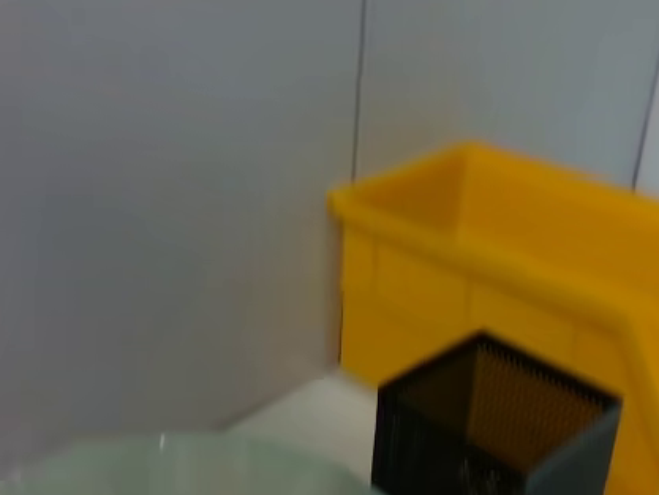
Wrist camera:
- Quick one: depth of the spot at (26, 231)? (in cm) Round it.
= 39
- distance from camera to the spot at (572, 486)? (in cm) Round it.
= 38
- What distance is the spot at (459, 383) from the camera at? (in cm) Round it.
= 43
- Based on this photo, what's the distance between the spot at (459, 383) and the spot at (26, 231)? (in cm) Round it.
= 20
